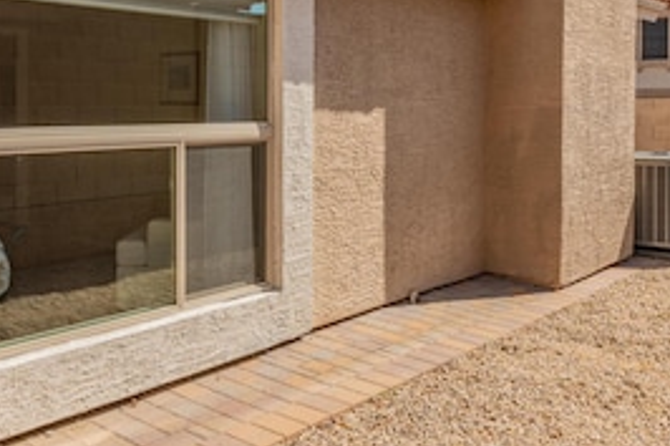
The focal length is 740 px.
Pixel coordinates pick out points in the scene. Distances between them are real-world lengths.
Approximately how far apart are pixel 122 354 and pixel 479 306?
393 cm

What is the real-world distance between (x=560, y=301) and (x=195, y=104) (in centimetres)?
451

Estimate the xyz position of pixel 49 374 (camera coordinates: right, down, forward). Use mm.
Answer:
(-1754, 909, 4481)

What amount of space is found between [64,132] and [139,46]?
2.84ft

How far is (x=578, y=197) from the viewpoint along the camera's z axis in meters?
8.66

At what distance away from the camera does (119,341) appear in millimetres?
4886

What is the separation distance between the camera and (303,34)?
19.6ft

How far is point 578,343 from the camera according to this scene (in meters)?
6.58

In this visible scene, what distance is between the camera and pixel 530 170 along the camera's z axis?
841 centimetres

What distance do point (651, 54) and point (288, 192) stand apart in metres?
28.3

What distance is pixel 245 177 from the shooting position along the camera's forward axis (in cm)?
584

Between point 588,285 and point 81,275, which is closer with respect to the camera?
point 81,275

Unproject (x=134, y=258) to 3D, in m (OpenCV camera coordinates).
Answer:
(-1.43, 0.24, 5.17)

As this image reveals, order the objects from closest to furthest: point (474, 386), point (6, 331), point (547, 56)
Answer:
1. point (6, 331)
2. point (474, 386)
3. point (547, 56)

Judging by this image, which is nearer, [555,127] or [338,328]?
[338,328]

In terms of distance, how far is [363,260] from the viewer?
7043mm

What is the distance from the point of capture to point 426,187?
7.74 m

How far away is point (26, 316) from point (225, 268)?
5.32 ft

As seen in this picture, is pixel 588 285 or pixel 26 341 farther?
pixel 588 285

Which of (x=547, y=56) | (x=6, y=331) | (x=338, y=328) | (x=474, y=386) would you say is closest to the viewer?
(x=6, y=331)

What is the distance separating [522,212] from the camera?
28.1 ft

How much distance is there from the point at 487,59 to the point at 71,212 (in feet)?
17.5

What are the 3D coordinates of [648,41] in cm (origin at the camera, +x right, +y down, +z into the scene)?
(1234, -733, 3022)
